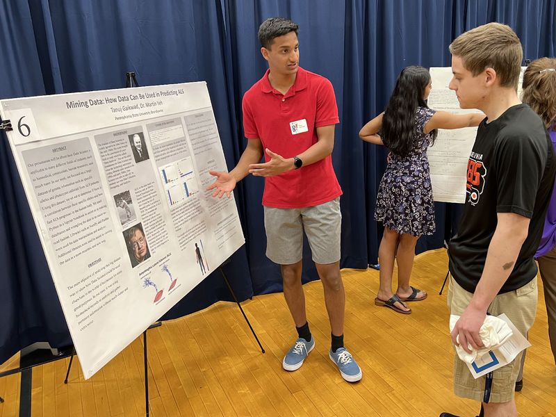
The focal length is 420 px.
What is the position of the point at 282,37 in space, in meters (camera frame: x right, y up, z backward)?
(0.02, 0.71, -1.74)

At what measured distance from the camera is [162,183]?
174 cm

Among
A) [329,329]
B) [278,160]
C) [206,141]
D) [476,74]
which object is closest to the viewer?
[476,74]

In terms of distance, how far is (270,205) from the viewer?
79.7 inches

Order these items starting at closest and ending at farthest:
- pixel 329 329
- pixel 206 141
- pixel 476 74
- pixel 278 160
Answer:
pixel 476 74 < pixel 278 160 < pixel 206 141 < pixel 329 329

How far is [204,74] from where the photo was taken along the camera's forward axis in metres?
2.56

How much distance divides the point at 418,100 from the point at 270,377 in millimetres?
1701

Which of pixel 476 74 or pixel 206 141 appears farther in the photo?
pixel 206 141

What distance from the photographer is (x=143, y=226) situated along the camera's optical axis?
1628 mm

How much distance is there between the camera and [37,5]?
212cm

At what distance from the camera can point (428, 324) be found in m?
2.47

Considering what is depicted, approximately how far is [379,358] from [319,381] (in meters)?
0.36

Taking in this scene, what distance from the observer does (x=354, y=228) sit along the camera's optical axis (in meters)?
3.23

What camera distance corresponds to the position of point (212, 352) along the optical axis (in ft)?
7.74

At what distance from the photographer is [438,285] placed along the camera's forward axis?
2953mm

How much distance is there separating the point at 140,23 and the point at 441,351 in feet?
7.94

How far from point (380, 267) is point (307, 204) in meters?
1.03

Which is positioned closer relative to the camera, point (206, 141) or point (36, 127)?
point (36, 127)

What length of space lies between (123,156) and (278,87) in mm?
743

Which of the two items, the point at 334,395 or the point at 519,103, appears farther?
the point at 334,395

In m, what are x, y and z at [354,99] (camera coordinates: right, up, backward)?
(0.54, 0.78, -2.99)

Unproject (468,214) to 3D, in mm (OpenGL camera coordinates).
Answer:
(570, -18, -1252)

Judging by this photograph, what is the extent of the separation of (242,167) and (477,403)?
152 centimetres
